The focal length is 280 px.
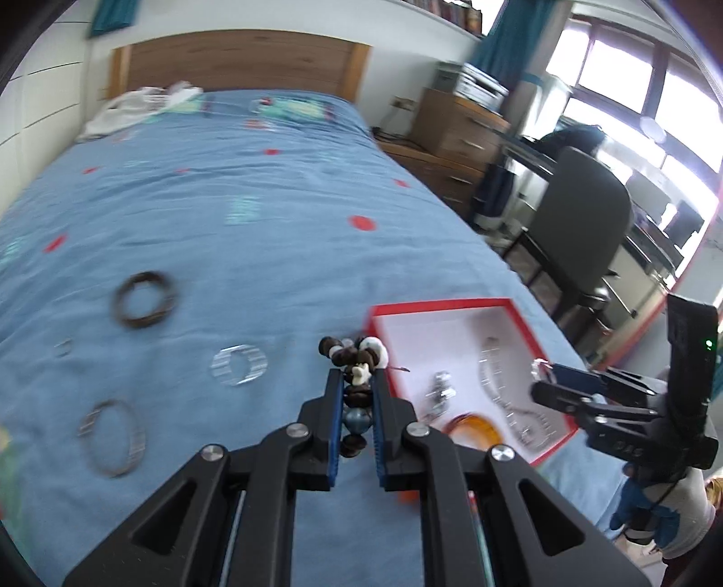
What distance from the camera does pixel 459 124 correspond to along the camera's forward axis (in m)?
1.325

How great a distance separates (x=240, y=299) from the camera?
0.908 feet

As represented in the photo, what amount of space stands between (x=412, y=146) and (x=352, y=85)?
21.50 inches

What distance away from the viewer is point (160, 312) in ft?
0.754

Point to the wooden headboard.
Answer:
[235, 63]

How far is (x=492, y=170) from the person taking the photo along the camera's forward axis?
54.22 inches

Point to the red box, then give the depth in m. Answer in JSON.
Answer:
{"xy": [434, 308], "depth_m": 0.304}

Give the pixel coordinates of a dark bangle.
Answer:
[144, 305]

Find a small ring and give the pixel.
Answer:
[63, 347]

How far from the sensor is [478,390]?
275 millimetres

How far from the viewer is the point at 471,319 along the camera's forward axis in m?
0.337

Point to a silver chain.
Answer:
(492,375)

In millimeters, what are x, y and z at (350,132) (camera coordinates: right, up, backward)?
(-30, 754, -1050)

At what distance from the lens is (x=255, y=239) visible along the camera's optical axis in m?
0.354

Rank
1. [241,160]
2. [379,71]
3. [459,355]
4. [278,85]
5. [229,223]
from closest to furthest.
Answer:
1. [459,355]
2. [229,223]
3. [241,160]
4. [278,85]
5. [379,71]

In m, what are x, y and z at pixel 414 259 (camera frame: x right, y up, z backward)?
(0.085, 0.068, -0.412)

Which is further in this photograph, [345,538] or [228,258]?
[228,258]

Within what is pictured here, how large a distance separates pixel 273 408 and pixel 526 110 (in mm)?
2120

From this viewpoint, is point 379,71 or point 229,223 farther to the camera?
point 379,71

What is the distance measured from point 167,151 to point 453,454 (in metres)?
0.840

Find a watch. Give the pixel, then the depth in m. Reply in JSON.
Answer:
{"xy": [440, 388], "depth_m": 0.266}

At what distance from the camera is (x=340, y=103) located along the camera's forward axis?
1.119 m

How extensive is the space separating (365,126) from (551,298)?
1.522 meters
